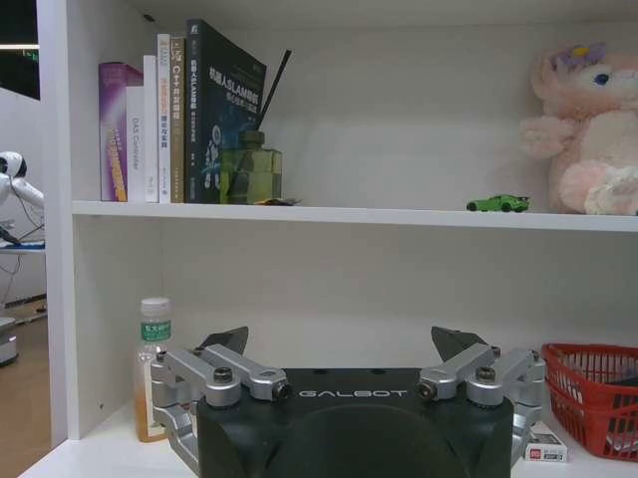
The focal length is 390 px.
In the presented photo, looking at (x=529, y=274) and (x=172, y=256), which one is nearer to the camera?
(x=529, y=274)

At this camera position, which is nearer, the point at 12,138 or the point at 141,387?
the point at 141,387

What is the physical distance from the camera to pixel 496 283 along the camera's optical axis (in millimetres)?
708

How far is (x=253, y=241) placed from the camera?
75.2 centimetres

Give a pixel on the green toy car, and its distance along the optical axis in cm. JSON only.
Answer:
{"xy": [498, 204], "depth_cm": 52.8}

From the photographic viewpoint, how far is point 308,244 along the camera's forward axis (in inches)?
29.16

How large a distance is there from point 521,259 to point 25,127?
481.3cm

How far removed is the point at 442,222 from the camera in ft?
1.564

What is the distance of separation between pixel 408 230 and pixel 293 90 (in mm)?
333

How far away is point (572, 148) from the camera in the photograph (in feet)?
1.899

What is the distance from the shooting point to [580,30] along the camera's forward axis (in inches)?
25.65

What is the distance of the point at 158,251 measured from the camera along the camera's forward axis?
75.8 cm

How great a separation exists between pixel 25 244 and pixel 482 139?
11.260 feet

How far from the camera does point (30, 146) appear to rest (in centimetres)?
399.5

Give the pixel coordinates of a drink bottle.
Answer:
[147, 396]

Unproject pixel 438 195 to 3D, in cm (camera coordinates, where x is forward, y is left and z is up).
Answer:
(70.6, -21.2, 8.9)

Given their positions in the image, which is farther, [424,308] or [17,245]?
[17,245]

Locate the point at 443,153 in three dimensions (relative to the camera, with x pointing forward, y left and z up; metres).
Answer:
(0.698, -0.218, 0.163)

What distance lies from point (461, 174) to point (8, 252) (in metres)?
3.421
